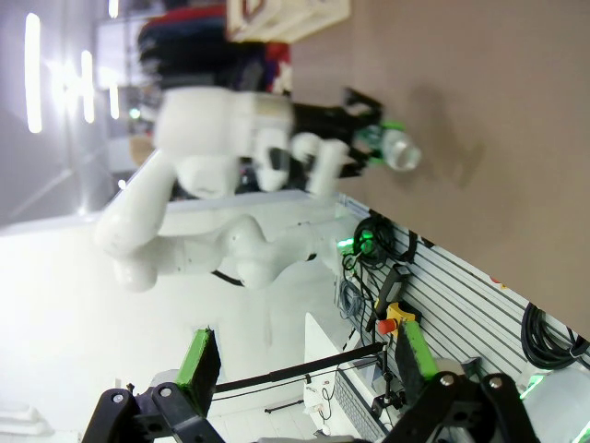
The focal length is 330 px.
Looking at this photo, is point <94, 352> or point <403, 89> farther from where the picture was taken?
point <94, 352>
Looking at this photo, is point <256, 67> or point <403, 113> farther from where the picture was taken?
point <256, 67>
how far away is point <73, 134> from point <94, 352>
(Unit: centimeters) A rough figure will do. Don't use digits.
one hundred eighteen centimetres
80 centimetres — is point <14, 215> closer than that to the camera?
no
